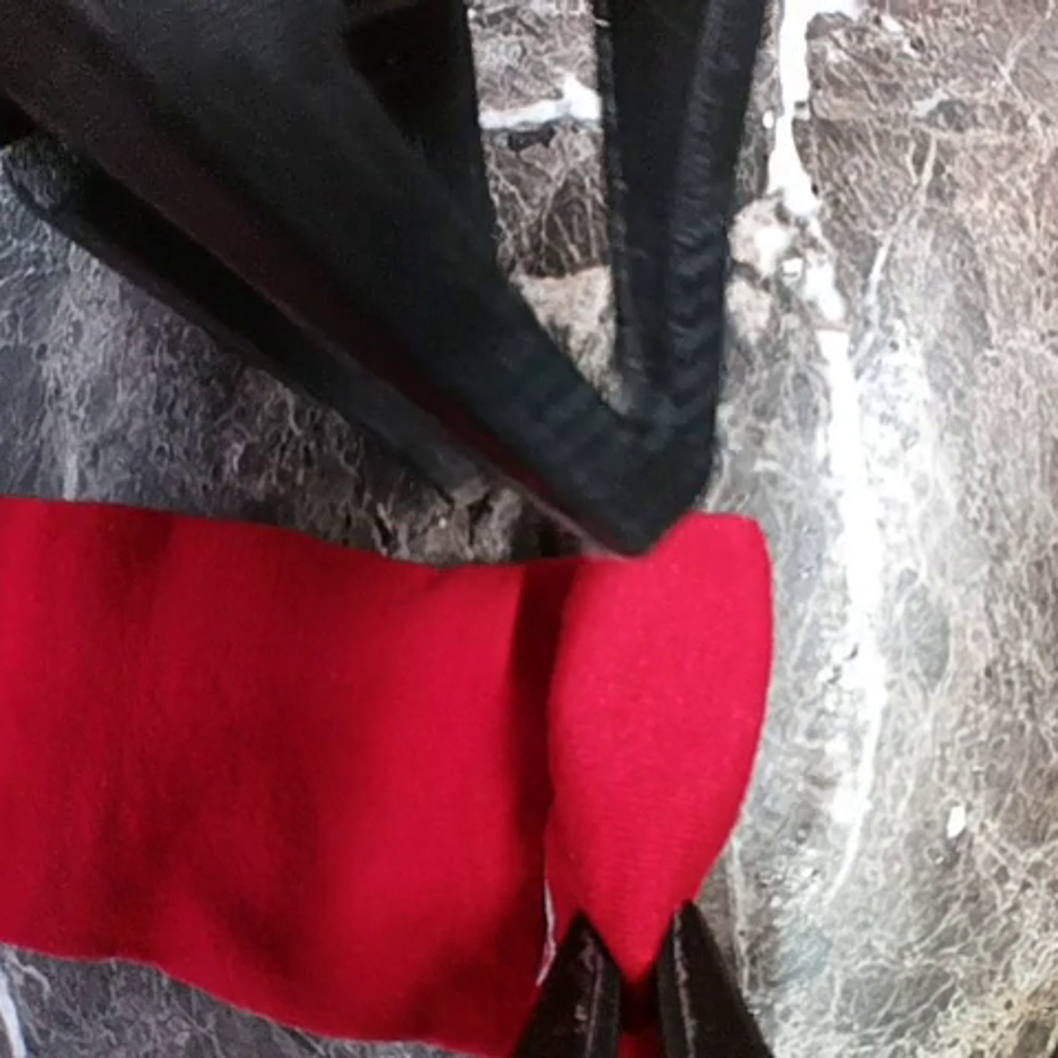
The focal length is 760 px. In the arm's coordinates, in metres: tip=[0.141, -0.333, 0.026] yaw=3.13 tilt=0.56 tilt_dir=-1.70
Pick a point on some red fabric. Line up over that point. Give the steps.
Red fabric: pixel (274, 765)
Spot straight below the gripper: (637, 926)
Gap right in the picture ≈ -0.052 m
Gap up in the picture ≈ 0.019 m
Picture right, in the arm's axes = (cos(yaw), sin(yaw)) = (cos(3.13), sin(3.13)) = (-1.000, 0.012)
Picture up, in the arm's axes = (-sin(yaw), cos(yaw)) = (-0.012, -1.000)
Move = gap right × picture right + gap up × picture up = -0.052 × (-1.000, 0.012) + 0.019 × (-0.012, -1.000) = (0.052, -0.020) m
Goal = tip + move = (0.141, -0.333) + (0.052, -0.020) = (0.193, -0.353) m
Length of the move = √(0.052² + (-0.020)²) = 0.056 m
Lined up already (within 0.02 m)? 0.056 ≥ 0.02, so no
